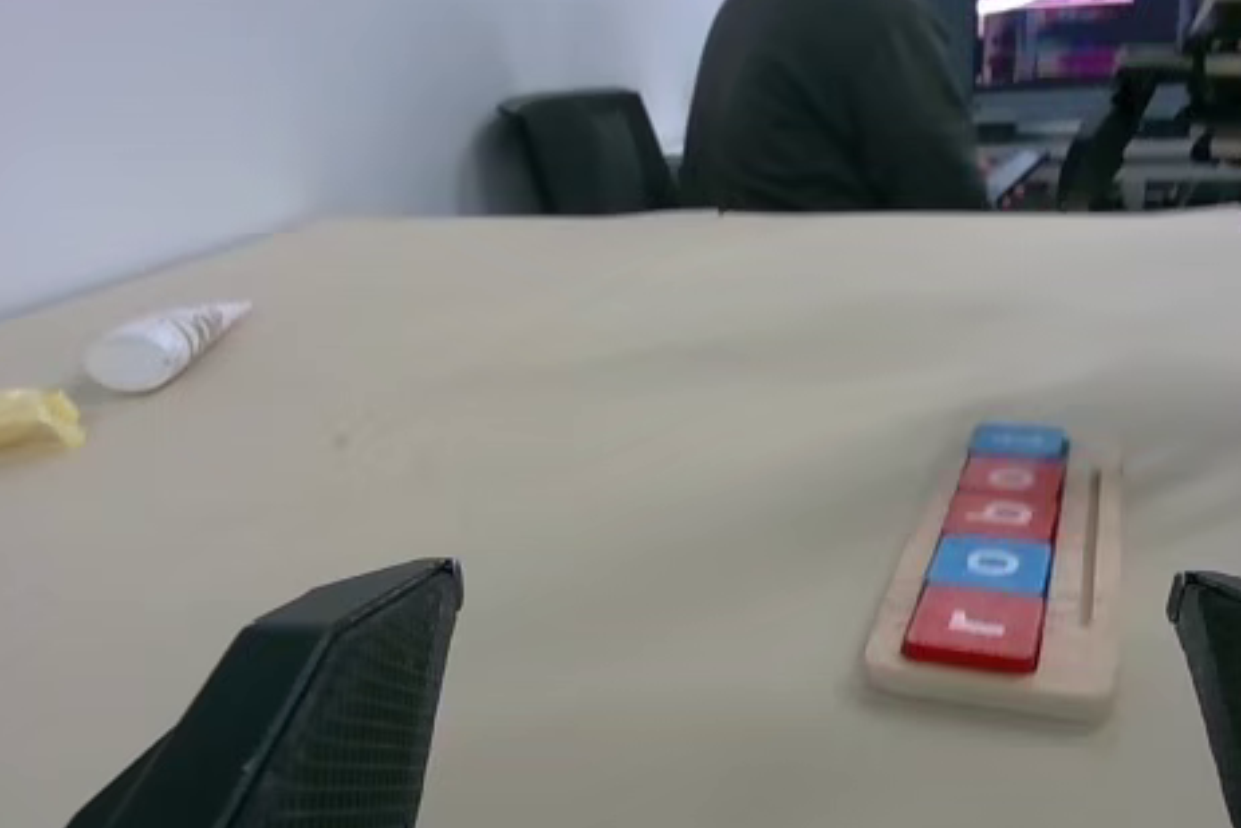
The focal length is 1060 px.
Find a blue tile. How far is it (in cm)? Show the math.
Position in the image: (968, 561)
Endpoints: (932, 558), (1050, 571)
Size in the image = sqrt((1050 - 932)^2 + (571 - 558)^2) = 119 px
Physical size ≈ 3.1 cm
Distance from the camera = focal length * physical size / size in the image = 1060 * 3.1 / 119 = 27.6 cm
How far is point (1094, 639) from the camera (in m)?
0.251
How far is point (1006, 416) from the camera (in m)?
0.406
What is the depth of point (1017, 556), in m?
0.281
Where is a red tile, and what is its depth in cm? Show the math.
Position in the image: (963, 628)
Endpoints: (912, 621), (1042, 637)
Size in the image = sqrt((1042 - 912)^2 + (637 - 621)^2) = 131 px
Physical size ≈ 3.1 cm
Distance from the camera = focal length * physical size / size in the image = 1060 * 3.1 / 131 = 25.1 cm
